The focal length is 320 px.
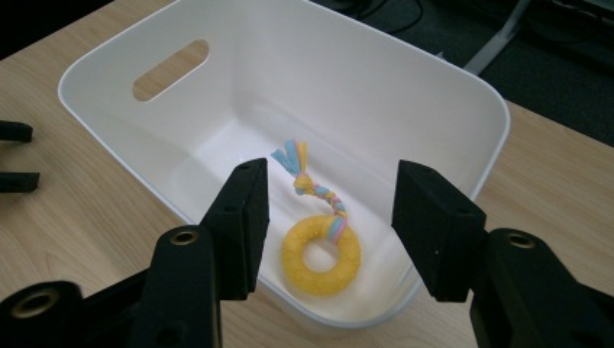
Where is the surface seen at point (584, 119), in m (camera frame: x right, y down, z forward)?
(1.027, -0.200, 1.154)

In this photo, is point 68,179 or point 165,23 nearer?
point 165,23

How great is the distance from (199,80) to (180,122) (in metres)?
0.046

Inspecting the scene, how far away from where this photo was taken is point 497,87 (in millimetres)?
1240

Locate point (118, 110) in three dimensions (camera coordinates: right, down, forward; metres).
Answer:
(-0.152, -0.051, 0.253)

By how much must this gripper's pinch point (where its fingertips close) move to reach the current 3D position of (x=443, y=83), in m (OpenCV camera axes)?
(0.087, -0.070, 0.106)

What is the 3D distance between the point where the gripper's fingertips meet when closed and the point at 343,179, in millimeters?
215

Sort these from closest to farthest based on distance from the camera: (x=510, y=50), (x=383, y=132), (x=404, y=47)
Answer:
(x=404, y=47) < (x=383, y=132) < (x=510, y=50)

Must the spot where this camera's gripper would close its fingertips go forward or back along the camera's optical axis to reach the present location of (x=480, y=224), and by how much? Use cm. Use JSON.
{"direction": "back", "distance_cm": 4.1}

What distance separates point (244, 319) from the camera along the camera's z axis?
26.5 cm

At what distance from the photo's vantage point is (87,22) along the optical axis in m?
0.479

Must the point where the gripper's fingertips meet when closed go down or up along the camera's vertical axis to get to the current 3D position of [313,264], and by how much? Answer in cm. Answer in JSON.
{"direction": "down", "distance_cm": 7.6}

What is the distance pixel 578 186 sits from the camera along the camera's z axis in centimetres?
32.3

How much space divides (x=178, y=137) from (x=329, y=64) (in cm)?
16.8

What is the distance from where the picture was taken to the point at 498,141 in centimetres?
17.6

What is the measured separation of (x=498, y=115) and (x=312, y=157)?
0.187m

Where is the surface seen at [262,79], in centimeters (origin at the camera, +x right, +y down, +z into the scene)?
(-4.7, -10.3, 34.2)

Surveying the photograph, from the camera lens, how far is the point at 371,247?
0.963 ft

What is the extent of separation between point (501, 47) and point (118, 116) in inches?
59.76

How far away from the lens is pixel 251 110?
36.7cm

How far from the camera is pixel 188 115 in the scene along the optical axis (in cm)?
31.9

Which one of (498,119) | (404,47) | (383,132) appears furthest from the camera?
(383,132)

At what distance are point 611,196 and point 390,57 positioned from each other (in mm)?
282

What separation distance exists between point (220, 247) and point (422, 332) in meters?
0.243

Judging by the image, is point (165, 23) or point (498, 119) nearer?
point (498, 119)

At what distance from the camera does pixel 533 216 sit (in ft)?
1.006

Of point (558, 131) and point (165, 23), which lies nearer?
point (165, 23)
